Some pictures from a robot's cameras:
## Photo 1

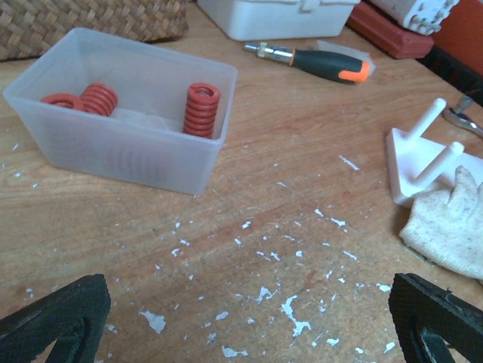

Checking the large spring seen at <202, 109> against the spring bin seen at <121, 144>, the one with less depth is the spring bin.
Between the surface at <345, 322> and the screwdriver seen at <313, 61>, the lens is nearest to the surface at <345, 322>.
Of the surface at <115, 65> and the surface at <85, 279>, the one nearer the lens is the surface at <85, 279>.
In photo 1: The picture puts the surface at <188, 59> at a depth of 26.4 centimetres.
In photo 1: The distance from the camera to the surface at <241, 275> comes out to 21.9 centimetres.
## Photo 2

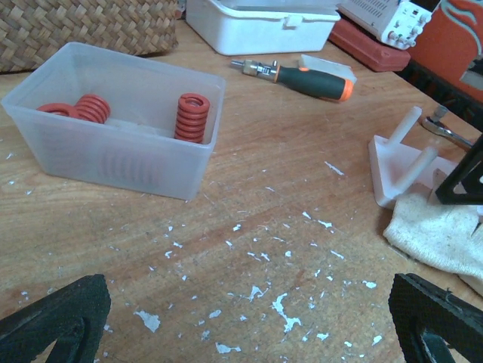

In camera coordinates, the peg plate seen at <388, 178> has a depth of 33.6 centimetres.
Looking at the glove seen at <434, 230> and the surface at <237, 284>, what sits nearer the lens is the surface at <237, 284>.
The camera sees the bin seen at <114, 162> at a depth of 22.7 centimetres.
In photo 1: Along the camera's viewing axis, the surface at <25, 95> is 19.9 centimetres out.
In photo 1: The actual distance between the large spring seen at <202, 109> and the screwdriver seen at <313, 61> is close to 22.8 centimetres.
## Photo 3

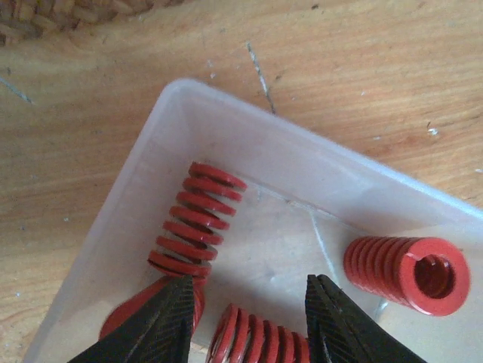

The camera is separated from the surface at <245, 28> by 17.9 centimetres.
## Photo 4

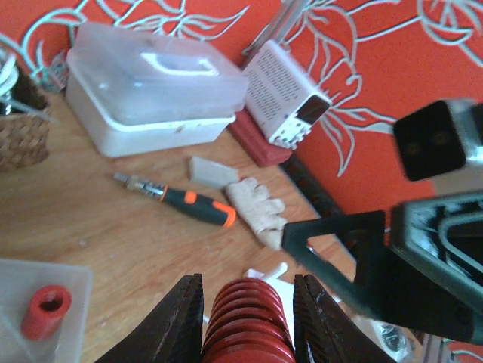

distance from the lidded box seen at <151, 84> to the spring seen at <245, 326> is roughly 36.2 centimetres
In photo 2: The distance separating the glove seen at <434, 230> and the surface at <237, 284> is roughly 20.5 centimetres.
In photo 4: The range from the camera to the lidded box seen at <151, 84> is 38.0 centimetres.
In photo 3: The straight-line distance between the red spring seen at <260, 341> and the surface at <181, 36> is 16.9 centimetres.
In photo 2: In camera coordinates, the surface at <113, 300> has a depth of 19.4 centimetres.
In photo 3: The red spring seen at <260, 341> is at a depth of 12.6 centimetres.
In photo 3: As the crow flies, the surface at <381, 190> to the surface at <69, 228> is 15.2 centimetres.
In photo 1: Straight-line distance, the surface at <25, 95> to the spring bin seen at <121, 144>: 7.2 centimetres.
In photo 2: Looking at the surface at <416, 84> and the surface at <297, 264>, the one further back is the surface at <416, 84>.
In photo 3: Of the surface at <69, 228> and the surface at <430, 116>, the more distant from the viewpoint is the surface at <430, 116>.
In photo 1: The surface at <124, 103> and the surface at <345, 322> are 28.0 centimetres apart.
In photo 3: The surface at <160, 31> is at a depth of 17.4 centimetres.
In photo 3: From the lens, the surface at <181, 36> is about 17.5 centimetres away.
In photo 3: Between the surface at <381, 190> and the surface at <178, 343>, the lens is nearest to the surface at <178, 343>.
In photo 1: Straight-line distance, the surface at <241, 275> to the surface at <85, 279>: 14.6 centimetres.
